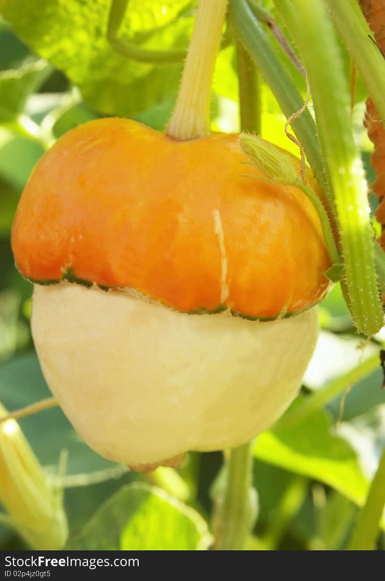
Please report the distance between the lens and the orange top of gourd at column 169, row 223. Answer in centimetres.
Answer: 44.0 centimetres
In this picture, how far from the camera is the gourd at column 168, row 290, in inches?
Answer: 17.4 inches
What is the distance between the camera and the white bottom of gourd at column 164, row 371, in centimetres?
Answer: 45.9 centimetres
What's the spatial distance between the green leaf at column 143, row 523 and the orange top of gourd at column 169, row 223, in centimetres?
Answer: 27.8 centimetres
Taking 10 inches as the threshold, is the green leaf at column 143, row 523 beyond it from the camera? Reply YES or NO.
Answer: YES
